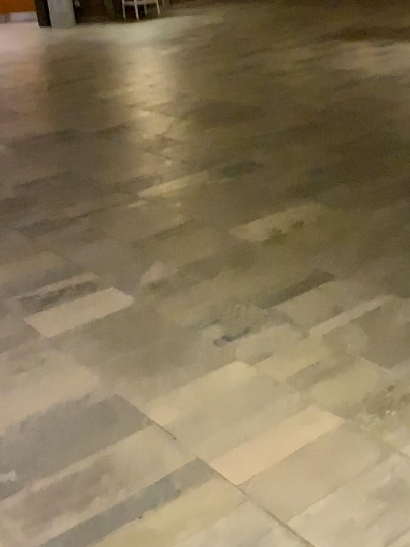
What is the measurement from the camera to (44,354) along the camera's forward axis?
334cm

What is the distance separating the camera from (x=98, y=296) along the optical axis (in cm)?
381

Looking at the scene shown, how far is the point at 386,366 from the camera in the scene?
9.79 ft

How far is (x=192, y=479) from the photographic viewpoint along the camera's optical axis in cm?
254

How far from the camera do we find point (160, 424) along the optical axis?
2.82 meters

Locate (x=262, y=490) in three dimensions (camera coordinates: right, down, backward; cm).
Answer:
(16, 62, -245)

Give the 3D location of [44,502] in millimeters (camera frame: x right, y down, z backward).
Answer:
(-466, 659, -2503)

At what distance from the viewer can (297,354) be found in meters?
3.15

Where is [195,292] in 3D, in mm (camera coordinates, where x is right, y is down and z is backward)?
(-40, 82, -3751)

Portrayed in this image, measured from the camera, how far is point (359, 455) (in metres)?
2.54

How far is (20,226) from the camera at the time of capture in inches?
188

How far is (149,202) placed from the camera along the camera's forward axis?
16.2 ft
